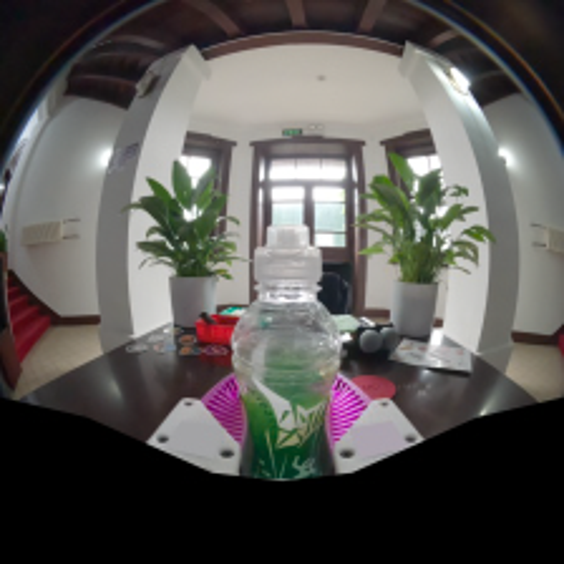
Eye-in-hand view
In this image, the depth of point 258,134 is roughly 3.22 metres.
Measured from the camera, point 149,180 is 0.60 metres away.
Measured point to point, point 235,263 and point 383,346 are 3.21 metres apart.
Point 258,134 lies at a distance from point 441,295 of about 4.04 metres.
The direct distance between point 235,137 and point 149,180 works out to 3.48 metres.
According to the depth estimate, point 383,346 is 0.46 metres from the camera.
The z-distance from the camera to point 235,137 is 3.25 metres.
